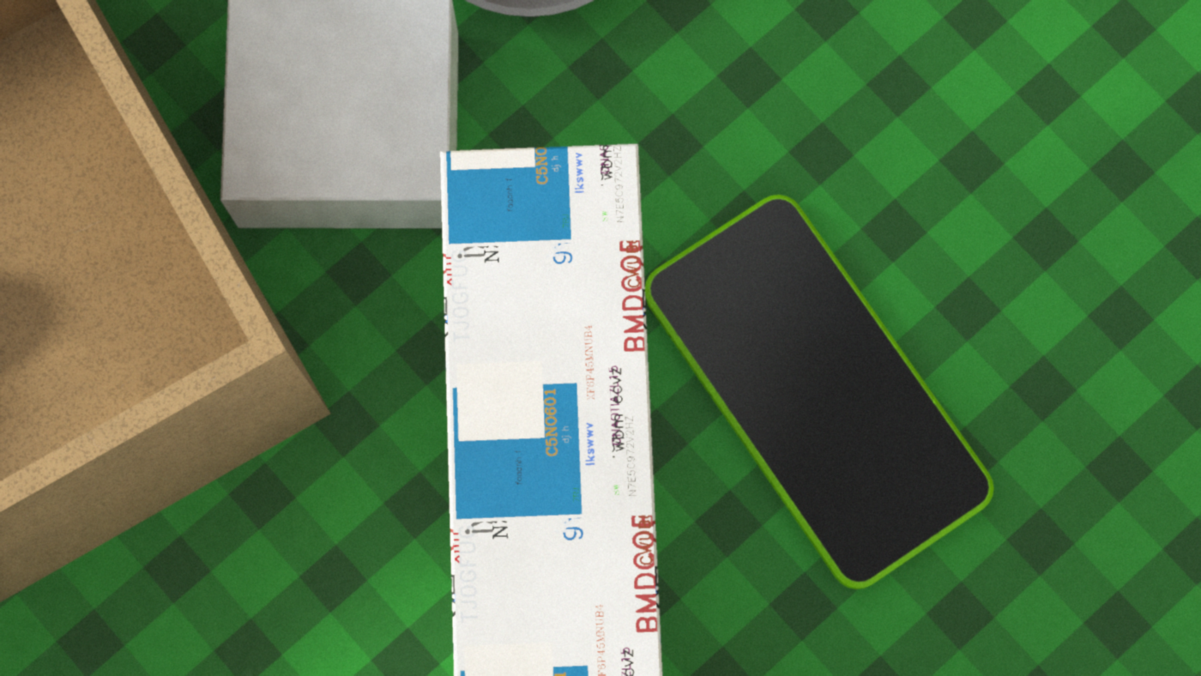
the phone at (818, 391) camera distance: 80.0 cm
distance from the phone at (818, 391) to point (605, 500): 21.7 cm
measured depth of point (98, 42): 71.0 cm
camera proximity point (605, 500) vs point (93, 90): point (605, 500)
